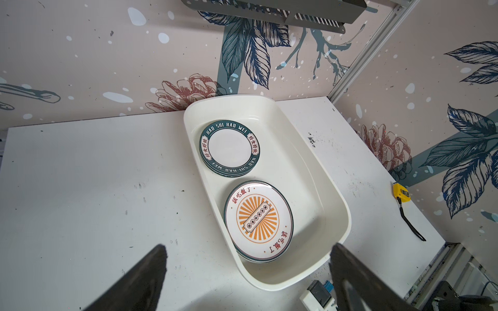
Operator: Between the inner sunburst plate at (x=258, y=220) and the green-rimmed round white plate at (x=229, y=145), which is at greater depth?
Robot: the green-rimmed round white plate
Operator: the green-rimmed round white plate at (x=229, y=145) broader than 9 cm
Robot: yes
